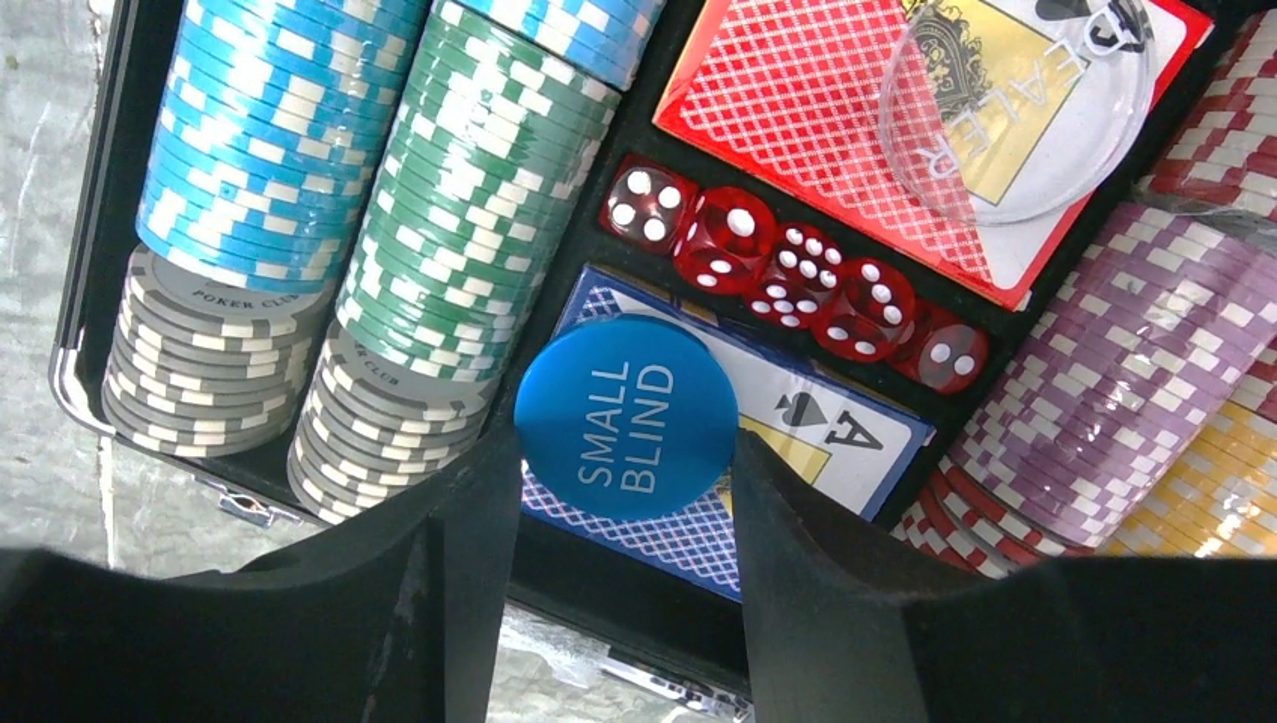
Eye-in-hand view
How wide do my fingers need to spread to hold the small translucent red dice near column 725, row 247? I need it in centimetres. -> 1.9 centimetres
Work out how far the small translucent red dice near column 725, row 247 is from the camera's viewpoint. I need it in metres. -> 0.140 metres
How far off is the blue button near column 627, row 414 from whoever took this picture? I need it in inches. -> 5.8 inches
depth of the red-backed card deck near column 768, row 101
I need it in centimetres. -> 13.4 centimetres
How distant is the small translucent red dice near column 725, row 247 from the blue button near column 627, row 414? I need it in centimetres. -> 4.2 centimetres
